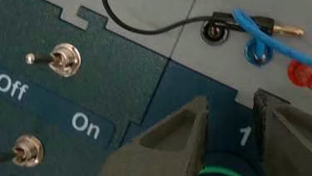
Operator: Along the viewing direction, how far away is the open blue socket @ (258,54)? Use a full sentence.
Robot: The image puts the open blue socket @ (258,54) at a depth of 0.162 meters.
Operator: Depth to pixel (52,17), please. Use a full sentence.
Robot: From the viewpoint of this photo, pixel (52,17) is 0.192 meters away.
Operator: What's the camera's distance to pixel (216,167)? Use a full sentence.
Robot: The distance from the camera to pixel (216,167) is 0.157 meters.
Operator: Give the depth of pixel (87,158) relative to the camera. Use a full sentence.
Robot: The image puts pixel (87,158) at a depth of 0.197 meters.
